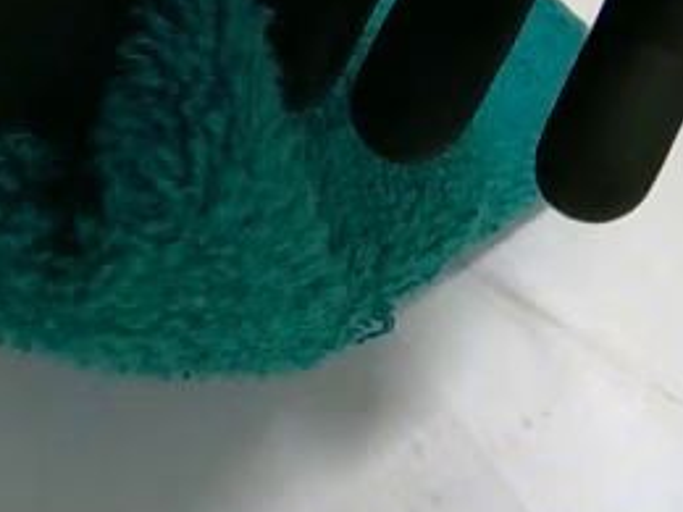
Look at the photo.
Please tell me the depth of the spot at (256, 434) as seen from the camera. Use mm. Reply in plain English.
150 millimeters or so.
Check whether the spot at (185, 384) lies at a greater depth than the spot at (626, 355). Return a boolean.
false
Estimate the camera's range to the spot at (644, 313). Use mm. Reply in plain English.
That's 251 millimeters.
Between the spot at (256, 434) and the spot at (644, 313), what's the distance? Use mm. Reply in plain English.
About 132 millimeters apart.
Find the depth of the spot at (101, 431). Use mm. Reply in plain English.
It's about 134 millimeters away.
